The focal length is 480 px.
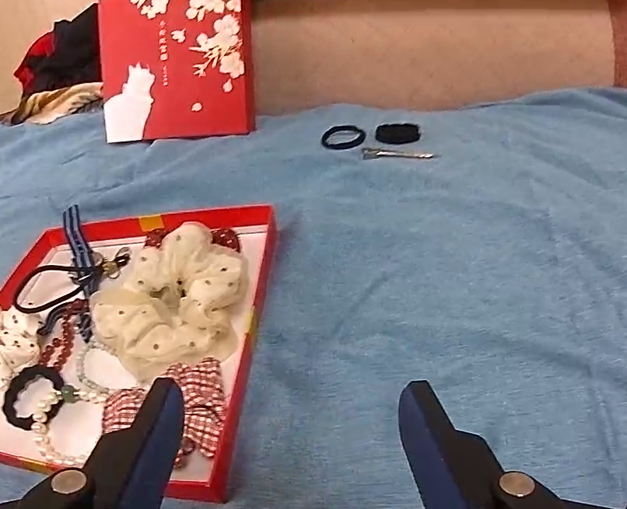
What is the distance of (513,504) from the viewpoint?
0.228 feet

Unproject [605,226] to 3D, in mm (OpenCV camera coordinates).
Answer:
(265, -27, 376)

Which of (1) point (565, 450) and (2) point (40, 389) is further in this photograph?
(2) point (40, 389)

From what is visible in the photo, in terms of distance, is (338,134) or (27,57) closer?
(338,134)

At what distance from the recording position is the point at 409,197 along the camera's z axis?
0.453m

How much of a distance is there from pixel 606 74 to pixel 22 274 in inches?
31.08

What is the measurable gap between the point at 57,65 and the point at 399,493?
98.7cm

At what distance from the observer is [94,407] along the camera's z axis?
11.87 inches

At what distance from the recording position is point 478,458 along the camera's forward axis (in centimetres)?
8.4

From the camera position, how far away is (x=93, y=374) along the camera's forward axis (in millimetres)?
327

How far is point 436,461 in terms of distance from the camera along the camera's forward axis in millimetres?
87

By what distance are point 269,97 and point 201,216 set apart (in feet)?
1.094

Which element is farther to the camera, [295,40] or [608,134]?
[295,40]

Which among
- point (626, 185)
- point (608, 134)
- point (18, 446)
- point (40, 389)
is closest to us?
point (18, 446)

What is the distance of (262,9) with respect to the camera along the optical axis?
2.096 ft

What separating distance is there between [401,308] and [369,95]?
41.9cm

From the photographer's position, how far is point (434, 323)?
335mm

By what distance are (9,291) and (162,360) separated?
0.214 meters

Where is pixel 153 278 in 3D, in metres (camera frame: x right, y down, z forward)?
(-0.120, 0.018, 0.346)

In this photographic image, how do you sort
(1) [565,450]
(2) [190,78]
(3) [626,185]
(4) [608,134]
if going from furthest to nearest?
(2) [190,78], (4) [608,134], (3) [626,185], (1) [565,450]

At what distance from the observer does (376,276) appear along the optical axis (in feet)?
1.250

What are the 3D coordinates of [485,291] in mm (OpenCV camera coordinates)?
(132, 28, 350)

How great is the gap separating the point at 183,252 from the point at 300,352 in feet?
0.372
